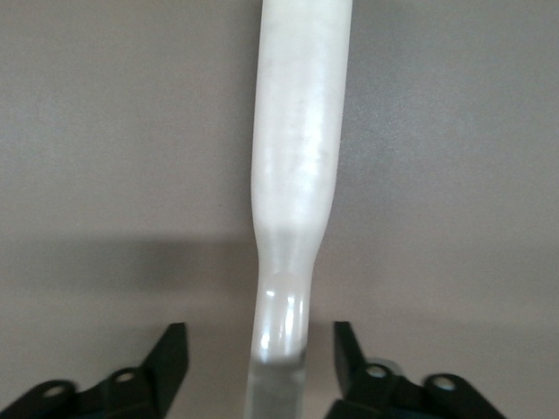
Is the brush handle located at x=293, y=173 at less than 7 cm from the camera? no
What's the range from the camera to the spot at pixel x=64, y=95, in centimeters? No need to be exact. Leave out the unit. 19
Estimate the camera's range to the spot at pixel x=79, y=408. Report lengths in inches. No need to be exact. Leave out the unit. 4
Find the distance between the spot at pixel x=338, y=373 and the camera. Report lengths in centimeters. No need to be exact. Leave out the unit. 14
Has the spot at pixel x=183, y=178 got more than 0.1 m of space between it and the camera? yes
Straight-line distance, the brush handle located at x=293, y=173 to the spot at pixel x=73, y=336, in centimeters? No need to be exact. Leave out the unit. 16
